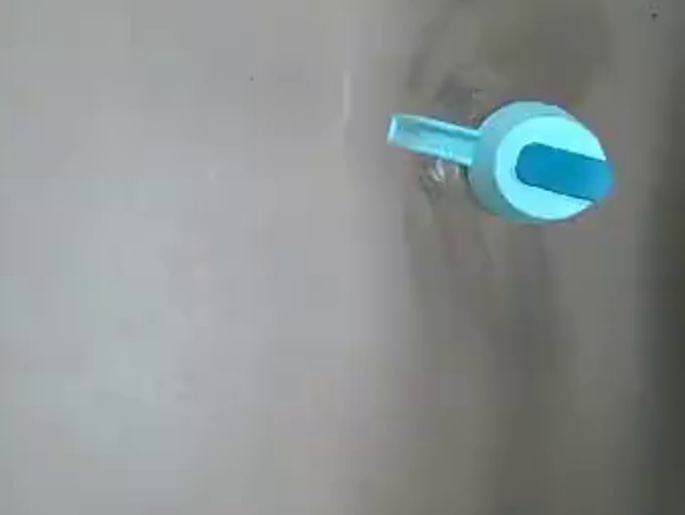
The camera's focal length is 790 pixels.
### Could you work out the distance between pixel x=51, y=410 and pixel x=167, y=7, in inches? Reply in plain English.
Going straight from pixel x=51, y=410 to pixel x=167, y=7 covers 12.8 inches.

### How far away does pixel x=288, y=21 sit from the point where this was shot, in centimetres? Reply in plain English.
Pixel x=288, y=21 appears at a camera distance of 57.5 centimetres.

